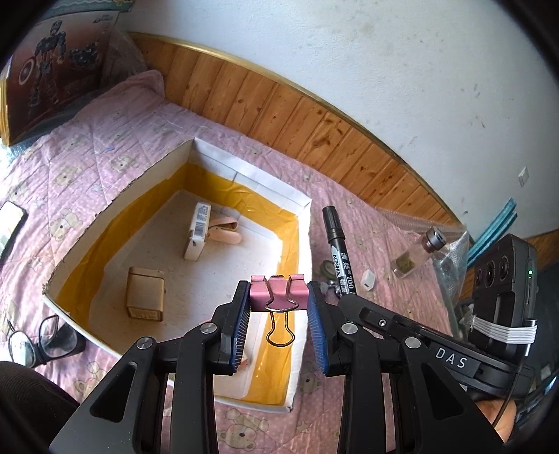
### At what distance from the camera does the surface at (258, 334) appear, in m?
About 0.281m.

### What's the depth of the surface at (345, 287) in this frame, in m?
About 0.161m.

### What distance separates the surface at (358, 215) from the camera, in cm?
About 68.0cm.

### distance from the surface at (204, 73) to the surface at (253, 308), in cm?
About 71.1cm.

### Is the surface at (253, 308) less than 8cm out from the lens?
No.

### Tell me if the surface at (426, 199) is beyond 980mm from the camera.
No.

